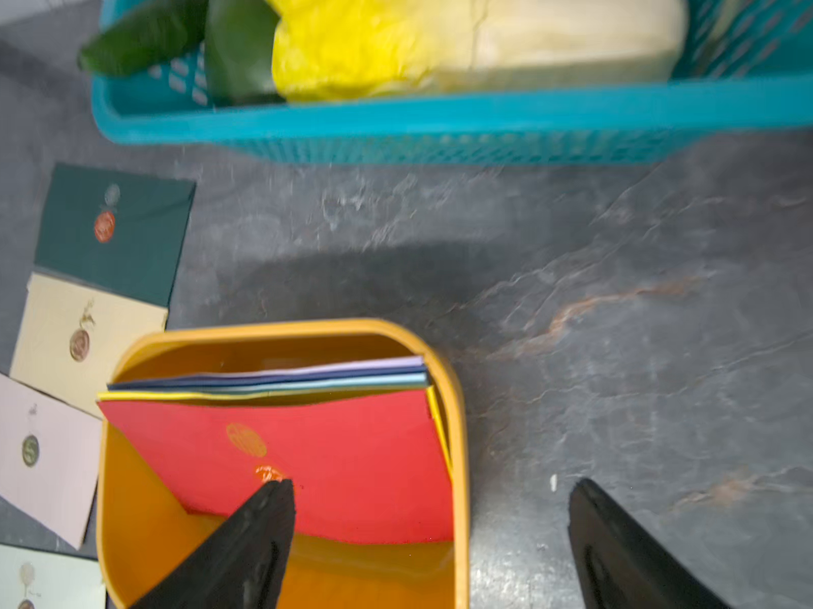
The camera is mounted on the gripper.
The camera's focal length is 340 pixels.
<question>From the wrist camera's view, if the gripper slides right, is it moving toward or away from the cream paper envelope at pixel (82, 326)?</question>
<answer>Away from</answer>
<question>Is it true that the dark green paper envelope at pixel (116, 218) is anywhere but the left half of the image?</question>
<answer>No</answer>
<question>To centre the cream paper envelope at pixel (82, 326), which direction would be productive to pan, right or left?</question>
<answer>Left</answer>
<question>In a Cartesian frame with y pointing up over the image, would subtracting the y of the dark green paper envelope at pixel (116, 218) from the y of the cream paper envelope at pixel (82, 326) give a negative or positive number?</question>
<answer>Negative</answer>
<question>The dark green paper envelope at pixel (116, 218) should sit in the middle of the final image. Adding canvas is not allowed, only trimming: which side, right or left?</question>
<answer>Right</answer>
